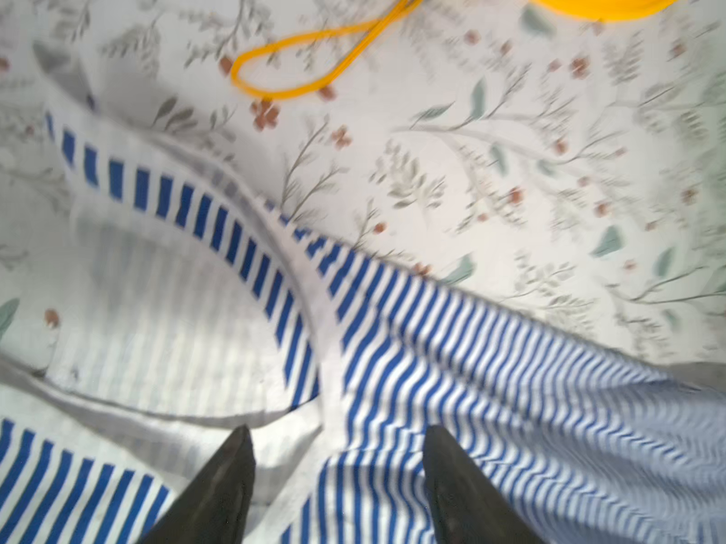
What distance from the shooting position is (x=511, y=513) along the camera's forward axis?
6.3 centimetres

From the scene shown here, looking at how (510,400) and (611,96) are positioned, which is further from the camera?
(611,96)

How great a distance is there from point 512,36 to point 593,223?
0.14 m

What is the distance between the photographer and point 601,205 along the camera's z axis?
0.24 m

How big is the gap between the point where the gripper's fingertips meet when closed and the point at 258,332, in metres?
0.09

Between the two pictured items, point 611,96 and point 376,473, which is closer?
point 376,473

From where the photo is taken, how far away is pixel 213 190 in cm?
15.3

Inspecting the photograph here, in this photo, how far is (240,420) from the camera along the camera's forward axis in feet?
0.54

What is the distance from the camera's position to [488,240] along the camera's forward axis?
21.3 centimetres

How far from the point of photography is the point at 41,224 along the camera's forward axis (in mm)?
138

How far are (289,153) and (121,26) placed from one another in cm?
10.1

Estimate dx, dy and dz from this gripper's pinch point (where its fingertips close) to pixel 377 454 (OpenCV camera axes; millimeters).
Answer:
(15, 53, 92)

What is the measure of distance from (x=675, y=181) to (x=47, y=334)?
1.446 ft

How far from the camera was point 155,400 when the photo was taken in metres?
0.15

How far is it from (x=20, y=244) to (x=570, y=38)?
366 millimetres

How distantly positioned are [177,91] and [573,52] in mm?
275

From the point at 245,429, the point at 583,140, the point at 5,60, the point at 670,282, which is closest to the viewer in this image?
the point at 245,429

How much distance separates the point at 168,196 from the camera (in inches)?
5.91

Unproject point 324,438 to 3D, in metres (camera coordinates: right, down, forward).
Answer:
(-0.023, 0.091, 0.178)

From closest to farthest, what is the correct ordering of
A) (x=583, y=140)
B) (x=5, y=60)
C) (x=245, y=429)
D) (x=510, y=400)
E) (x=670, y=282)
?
(x=245, y=429) → (x=5, y=60) → (x=510, y=400) → (x=583, y=140) → (x=670, y=282)

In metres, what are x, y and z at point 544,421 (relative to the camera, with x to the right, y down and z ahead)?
(0.129, 0.100, 0.227)

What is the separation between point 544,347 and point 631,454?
0.12 metres

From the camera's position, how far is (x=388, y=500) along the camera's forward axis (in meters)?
0.18

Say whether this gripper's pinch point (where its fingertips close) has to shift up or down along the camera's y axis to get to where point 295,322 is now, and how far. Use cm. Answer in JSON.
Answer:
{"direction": "up", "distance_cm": 2.3}

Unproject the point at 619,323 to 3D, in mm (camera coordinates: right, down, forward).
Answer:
(197, 37, 249)

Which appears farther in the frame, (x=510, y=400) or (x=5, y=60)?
(x=510, y=400)

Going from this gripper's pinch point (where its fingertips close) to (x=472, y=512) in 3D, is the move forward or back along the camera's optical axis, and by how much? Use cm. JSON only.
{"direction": "back", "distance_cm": 2.5}
